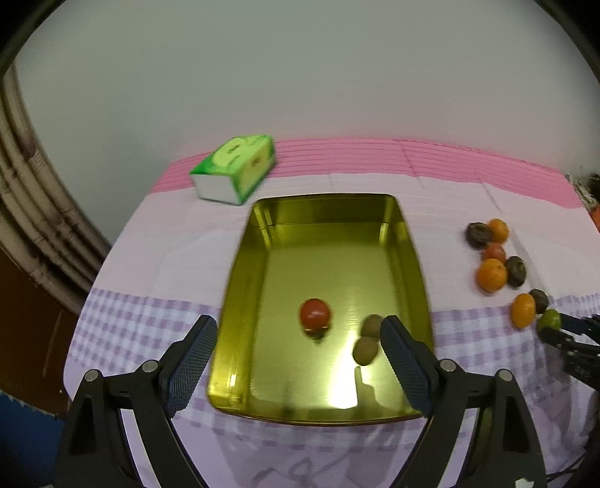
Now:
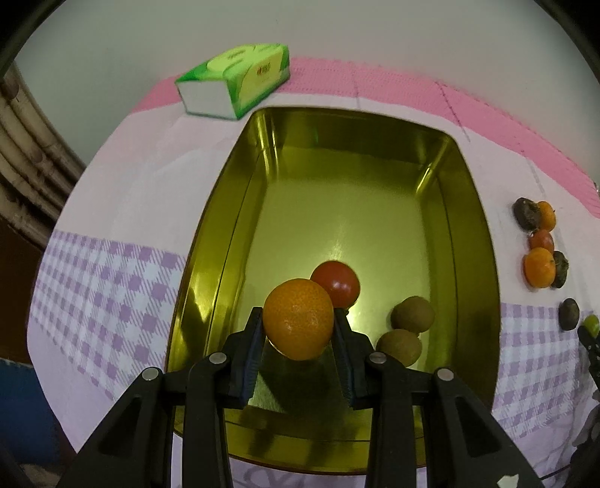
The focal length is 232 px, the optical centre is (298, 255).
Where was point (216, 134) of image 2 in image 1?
[227, 217]
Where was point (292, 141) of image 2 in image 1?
[283, 220]
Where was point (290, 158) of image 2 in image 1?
[282, 233]
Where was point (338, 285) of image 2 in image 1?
[316, 313]
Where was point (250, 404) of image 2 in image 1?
[267, 399]
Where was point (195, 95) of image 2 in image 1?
[206, 185]
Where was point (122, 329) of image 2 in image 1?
hidden
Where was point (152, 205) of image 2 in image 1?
[186, 272]
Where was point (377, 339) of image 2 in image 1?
[352, 347]
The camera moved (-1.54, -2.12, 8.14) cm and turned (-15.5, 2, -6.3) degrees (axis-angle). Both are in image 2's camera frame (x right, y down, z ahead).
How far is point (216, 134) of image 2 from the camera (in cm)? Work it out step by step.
Match in image 1: (227, 217)
Lens distortion: too large to triangulate
Depth ≈ 22.4 cm
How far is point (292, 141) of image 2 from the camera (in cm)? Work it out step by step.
Match in image 1: (283, 220)
Lens distortion: too large to triangulate
Depth ≈ 19.6 cm
